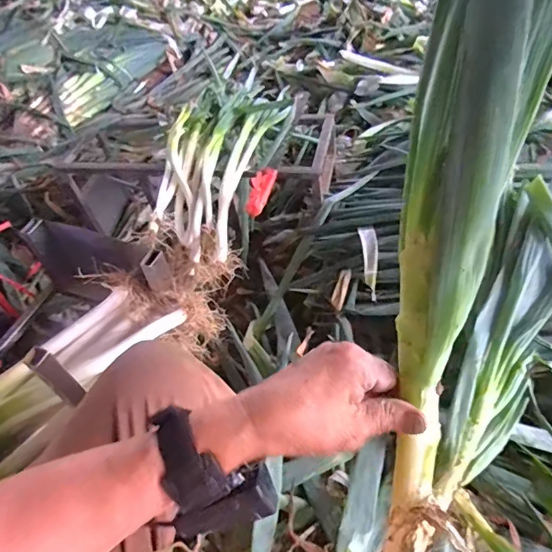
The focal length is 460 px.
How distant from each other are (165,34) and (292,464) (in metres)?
1.82

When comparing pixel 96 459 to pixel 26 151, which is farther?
pixel 26 151

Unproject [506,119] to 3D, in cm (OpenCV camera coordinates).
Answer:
(14.9, -10.2, 29.5)

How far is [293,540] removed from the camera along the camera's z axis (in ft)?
1.96

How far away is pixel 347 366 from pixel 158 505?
14.9cm

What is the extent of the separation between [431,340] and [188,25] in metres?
2.06

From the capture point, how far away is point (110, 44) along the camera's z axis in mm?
1759

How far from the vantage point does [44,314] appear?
1062mm

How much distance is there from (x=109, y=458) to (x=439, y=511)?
8.58 inches

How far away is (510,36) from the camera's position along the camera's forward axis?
29.6cm

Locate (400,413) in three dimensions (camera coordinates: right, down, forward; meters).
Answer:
(0.084, 0.093, 0.307)

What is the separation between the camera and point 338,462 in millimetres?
638

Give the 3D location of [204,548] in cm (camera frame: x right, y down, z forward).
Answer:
(-9.5, 35.9, 60.0)

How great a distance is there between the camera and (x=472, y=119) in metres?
0.30

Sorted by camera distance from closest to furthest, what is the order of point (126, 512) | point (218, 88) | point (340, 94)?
point (126, 512) < point (218, 88) < point (340, 94)

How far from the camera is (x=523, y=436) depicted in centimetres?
72.5

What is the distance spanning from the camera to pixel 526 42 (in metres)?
0.29

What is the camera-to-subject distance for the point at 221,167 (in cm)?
98.4

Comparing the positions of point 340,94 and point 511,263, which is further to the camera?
point 340,94

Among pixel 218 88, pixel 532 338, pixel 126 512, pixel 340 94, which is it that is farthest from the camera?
pixel 340 94

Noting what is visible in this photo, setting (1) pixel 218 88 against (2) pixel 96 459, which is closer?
(2) pixel 96 459

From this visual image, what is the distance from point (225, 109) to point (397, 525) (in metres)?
0.95

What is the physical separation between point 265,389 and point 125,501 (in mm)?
108
